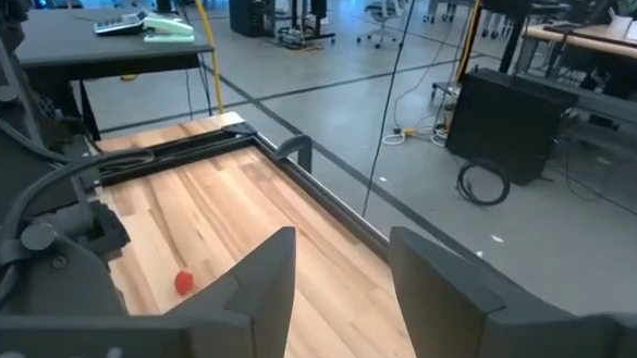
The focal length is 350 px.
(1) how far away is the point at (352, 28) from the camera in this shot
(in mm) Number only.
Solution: 5562
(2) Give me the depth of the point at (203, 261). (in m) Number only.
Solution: 0.496
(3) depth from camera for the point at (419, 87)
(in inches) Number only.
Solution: 143.8
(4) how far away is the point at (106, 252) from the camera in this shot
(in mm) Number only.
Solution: 207
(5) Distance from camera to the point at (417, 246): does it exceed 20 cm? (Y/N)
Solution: N
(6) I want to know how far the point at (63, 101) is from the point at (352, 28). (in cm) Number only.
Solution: 535.9
